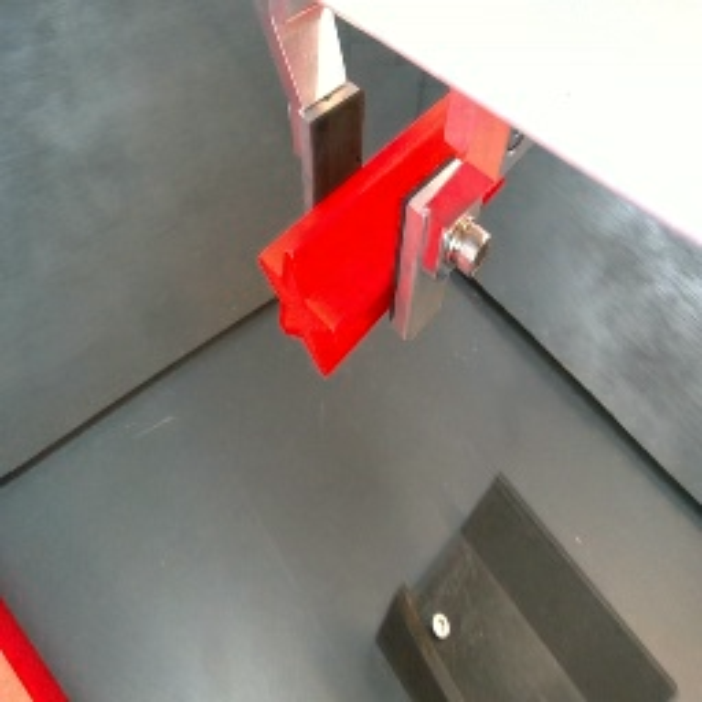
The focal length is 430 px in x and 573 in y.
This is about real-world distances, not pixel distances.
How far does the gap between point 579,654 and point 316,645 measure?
154 millimetres

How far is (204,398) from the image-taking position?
0.329 meters

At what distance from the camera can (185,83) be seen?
0.322 m

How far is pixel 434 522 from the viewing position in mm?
296

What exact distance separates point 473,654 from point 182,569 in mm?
183

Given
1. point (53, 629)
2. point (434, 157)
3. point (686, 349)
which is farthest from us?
point (686, 349)

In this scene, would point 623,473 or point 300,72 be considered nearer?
point 300,72

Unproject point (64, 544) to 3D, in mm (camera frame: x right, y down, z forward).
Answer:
(-179, 92, 273)

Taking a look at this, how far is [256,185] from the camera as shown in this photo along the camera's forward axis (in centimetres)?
35.6

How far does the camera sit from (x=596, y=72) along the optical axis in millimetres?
63

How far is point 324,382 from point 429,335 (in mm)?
98

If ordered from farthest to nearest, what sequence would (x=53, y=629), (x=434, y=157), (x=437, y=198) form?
(x=53, y=629), (x=434, y=157), (x=437, y=198)

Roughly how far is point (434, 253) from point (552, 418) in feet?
0.912

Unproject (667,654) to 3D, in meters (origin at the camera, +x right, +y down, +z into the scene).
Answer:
(0.203, 0.141, 0.266)

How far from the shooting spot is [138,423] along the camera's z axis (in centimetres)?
31.6

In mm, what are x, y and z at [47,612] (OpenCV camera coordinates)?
(-176, 116, 254)

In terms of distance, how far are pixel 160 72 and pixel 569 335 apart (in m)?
0.355

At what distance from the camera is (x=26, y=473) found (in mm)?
293

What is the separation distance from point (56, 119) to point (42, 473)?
0.180 metres

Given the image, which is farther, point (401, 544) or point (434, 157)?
point (401, 544)

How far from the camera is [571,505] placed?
12.12 inches

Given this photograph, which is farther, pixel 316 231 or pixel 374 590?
pixel 374 590

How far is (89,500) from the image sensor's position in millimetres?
287
